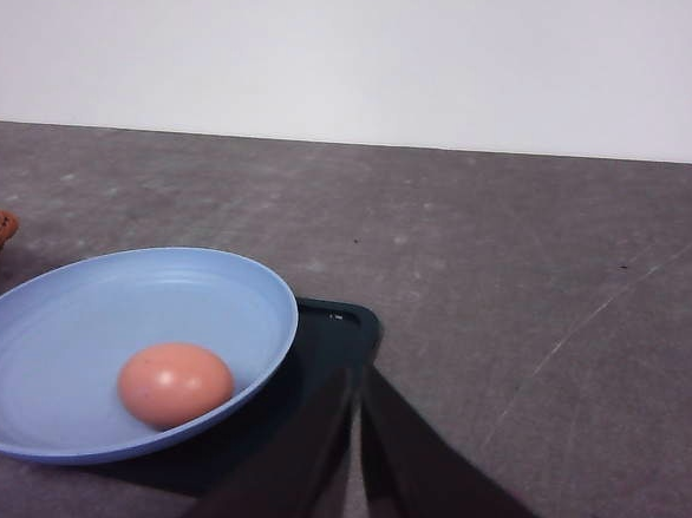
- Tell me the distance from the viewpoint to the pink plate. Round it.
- No pink plate in view.
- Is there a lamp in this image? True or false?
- False.
- Where in the image can you see an egg?
- [176, 384]
- Tell me if pixel [672, 273] is nearer to the camera than 10 inches. True or false?
- False.
